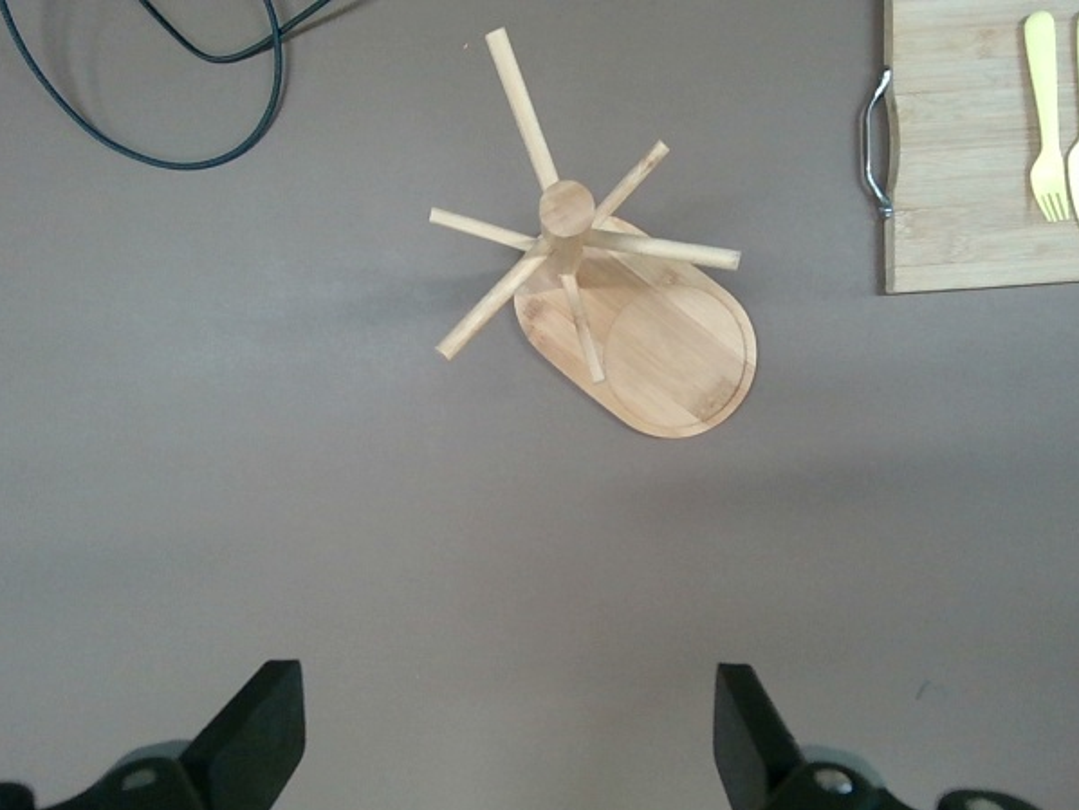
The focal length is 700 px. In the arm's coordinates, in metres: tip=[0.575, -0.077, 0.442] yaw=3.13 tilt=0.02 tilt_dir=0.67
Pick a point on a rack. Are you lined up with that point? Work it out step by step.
Rack: at (565, 215)
Spot straight below the gripper: (547, 462)
Error right in the picture ≈ 0.015 m
Error up in the picture ≈ 0.145 m
Picture right, in the arm's axes = (cos(yaw), sin(yaw)) = (cos(3.13), sin(3.13)) = (-1.000, 0.012)
Picture up, in the arm's axes = (-sin(yaw), cos(yaw)) = (-0.012, -1.000)
Move = error right × picture right + error up × picture up = 0.015 × (-1.000, 0.012) + 0.145 × (-0.012, -1.000) = (-0.017, -0.145) m
Target = tip + move = (0.575, -0.077) + (-0.017, -0.145) = (0.558, -0.222) m
Length of the move = √((-0.017)² + (-0.145)²) = 0.146 m
Lined up (within 0.02 m)? 0.146 ≥ 0.02, so no
